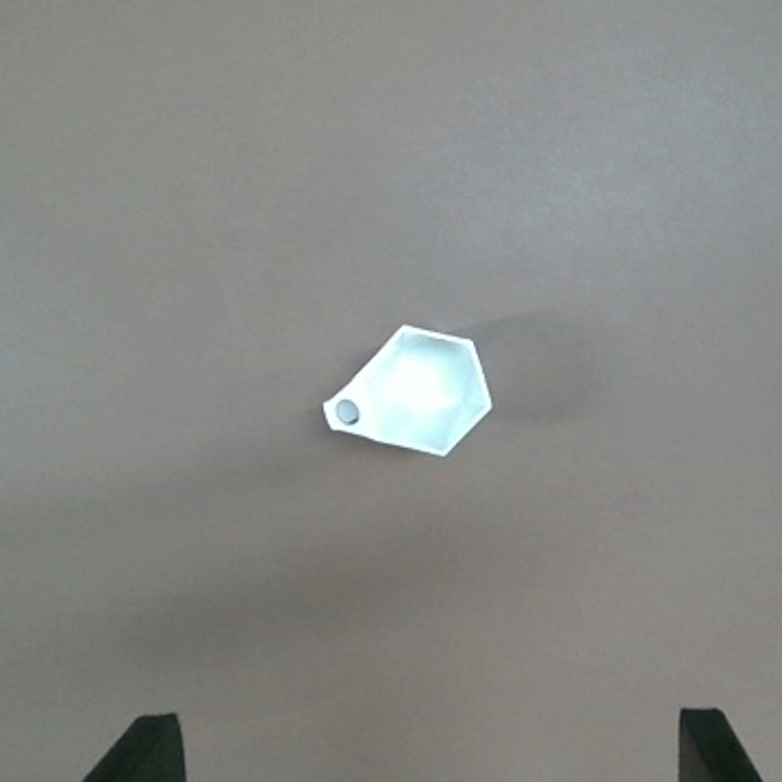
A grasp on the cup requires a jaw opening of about 0.103 metres.
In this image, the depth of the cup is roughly 0.629 metres.
